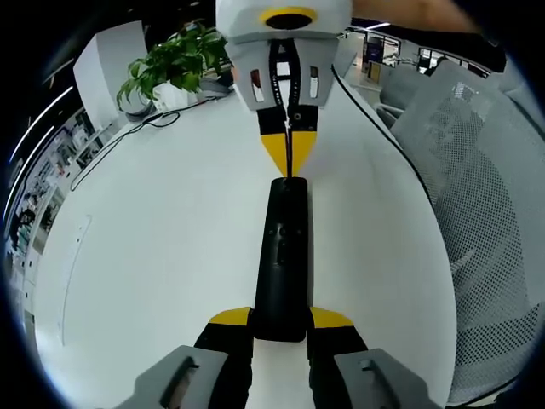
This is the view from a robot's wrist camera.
In the real scene, the spot at pixel (159, 95) and the spot at pixel (193, 273) are separated by 63.4 centimeters, point to point.
From the lens, the spot at pixel (193, 273) is about 15.0 centimeters away.
In this photo, of the spot at pixel (159, 95) and the spot at pixel (205, 152), the one closer to the camera is the spot at pixel (205, 152).
Of the spot at pixel (134, 215) and the spot at pixel (163, 152), the camera is farther from the spot at pixel (163, 152).
The distance separating the spot at pixel (134, 215) and the spot at pixel (205, 152) is roughly 15.1 centimeters.
